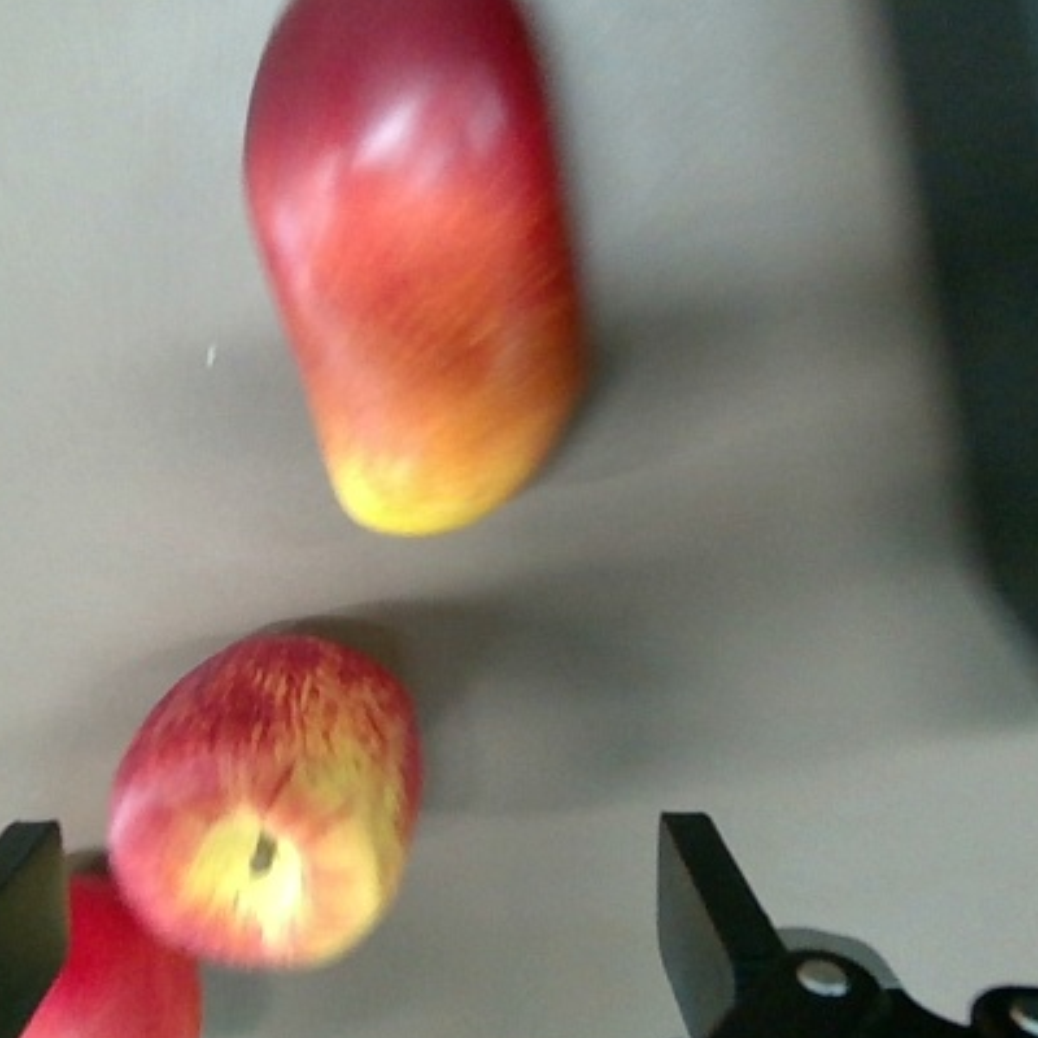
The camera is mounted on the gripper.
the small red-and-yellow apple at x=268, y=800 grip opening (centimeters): 7.0
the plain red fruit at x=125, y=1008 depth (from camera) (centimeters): 25.6
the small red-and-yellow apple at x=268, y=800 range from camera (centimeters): 21.4
